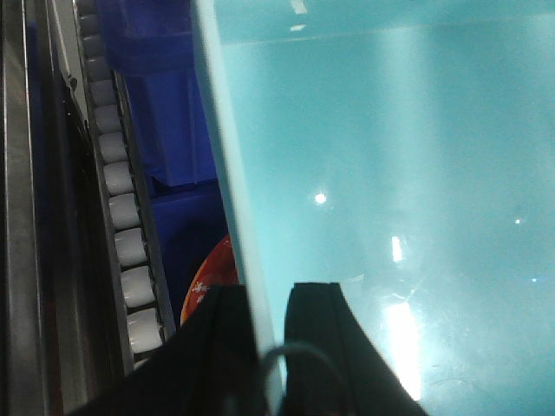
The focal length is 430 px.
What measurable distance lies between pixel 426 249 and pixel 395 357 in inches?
2.07

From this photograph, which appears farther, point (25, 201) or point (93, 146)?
point (93, 146)

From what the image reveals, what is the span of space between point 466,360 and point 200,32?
0.185m

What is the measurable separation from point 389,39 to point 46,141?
35.7 cm

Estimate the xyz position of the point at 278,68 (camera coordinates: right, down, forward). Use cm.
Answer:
(0.6, -5.8, 20.7)

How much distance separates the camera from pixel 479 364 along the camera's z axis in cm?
20.2

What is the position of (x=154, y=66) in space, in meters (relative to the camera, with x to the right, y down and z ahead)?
(-0.073, -0.080, 0.280)

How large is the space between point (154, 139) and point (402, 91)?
20.6cm

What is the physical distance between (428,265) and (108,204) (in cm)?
28.9

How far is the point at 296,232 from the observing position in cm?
19.8

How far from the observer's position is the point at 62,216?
411 mm

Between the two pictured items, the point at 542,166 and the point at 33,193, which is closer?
the point at 542,166

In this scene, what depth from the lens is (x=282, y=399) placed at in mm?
79

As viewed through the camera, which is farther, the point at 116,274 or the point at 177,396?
the point at 116,274

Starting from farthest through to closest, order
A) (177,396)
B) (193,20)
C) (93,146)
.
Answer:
(93,146), (193,20), (177,396)

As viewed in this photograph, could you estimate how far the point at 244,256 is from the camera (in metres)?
0.109

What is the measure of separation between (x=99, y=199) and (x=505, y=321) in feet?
1.093

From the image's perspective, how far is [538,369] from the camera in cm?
20.8

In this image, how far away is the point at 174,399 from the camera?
0.067m

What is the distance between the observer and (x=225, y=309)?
0.099m

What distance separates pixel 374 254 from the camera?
0.203 metres

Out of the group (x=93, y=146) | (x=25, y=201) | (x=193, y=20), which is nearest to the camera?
(x=193, y=20)

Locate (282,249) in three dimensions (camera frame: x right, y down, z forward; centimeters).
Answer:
(0.7, 2.7, 19.4)
